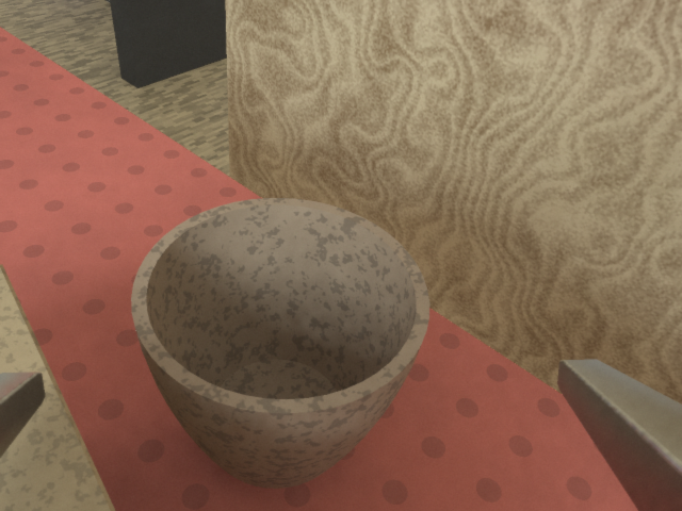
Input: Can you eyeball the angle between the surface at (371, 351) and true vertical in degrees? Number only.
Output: 15
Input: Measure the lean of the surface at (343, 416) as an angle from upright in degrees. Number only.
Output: 4
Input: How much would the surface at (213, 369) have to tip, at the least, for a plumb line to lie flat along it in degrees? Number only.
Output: 19
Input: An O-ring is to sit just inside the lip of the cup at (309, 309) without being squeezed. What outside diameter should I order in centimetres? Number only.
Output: 8.0
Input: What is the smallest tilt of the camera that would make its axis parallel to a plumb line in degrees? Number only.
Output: 48
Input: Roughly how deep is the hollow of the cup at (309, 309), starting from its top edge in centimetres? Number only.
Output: 6.7
